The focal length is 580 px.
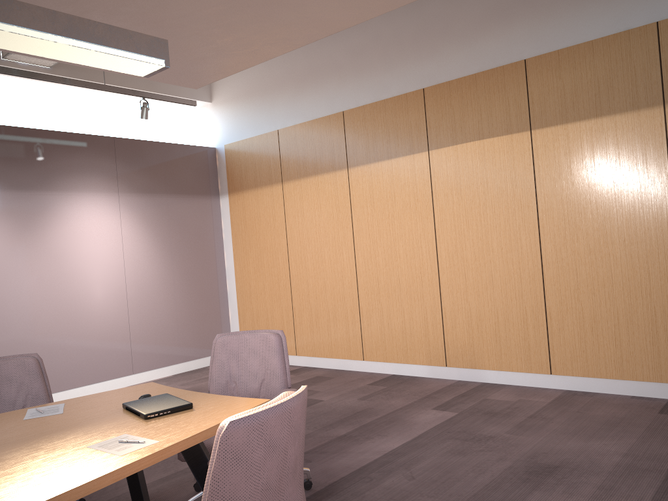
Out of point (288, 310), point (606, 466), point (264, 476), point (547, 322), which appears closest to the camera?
point (264, 476)

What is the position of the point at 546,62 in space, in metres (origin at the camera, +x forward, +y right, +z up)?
(5.20, 1.91, 1.69)

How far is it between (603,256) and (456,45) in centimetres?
249

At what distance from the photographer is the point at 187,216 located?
25.6 ft

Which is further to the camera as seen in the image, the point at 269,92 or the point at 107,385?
the point at 269,92

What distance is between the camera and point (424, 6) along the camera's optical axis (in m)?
5.98

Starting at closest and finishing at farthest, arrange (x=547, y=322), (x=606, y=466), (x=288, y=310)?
1. (x=606, y=466)
2. (x=547, y=322)
3. (x=288, y=310)

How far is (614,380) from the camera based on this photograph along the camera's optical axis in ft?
16.3

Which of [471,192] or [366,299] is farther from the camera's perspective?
[366,299]

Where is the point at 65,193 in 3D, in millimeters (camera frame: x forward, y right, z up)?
(6571, -3049, 648)

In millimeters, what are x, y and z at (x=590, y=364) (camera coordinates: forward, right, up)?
(5089, 2253, -1007)

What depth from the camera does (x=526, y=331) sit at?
5.45 metres

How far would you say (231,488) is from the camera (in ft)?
5.65

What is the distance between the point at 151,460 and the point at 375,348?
4682 mm

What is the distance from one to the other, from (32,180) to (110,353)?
216 cm

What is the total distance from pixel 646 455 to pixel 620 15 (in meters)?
3.46

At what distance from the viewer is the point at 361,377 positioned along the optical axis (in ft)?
21.1

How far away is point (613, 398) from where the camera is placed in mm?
4860

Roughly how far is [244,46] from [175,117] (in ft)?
12.8

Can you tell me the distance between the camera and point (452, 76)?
19.1 ft

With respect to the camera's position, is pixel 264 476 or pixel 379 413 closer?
pixel 264 476

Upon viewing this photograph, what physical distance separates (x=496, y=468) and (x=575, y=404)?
1.57 m

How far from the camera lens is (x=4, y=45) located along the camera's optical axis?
2.44 meters
